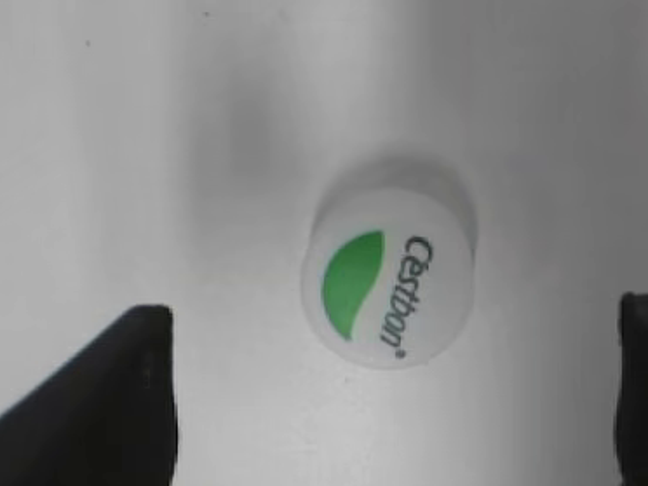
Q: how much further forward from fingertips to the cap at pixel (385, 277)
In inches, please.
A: 1.2 inches
